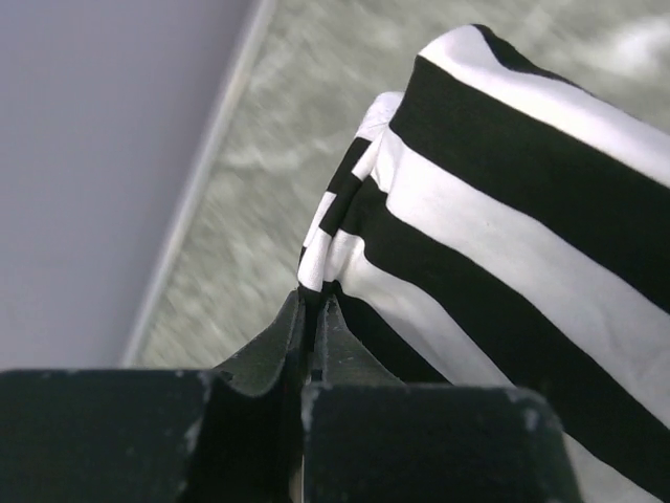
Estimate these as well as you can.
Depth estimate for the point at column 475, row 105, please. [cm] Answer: 11.6 cm.
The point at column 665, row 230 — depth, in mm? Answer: 94 mm.
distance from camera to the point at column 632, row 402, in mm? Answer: 100 mm.
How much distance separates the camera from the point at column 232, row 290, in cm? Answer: 19.6 cm.
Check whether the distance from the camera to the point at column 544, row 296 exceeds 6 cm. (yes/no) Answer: Yes.
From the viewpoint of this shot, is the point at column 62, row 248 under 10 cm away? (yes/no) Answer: No.
